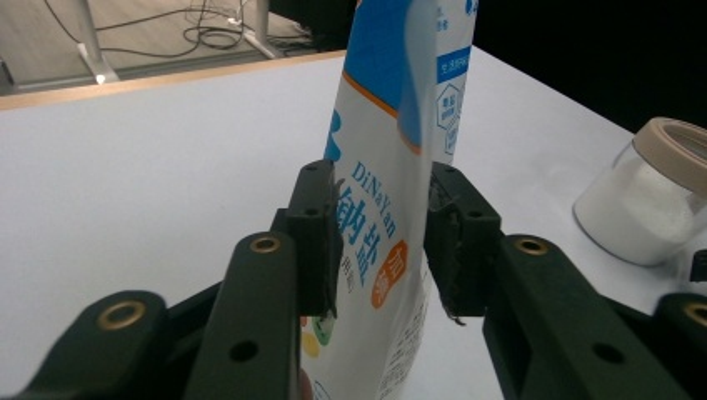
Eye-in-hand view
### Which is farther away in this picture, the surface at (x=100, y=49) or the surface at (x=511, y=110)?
the surface at (x=100, y=49)

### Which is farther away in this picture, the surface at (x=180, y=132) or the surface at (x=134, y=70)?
the surface at (x=134, y=70)

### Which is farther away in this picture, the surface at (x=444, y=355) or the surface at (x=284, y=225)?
the surface at (x=444, y=355)

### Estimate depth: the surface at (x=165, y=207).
about 228 mm

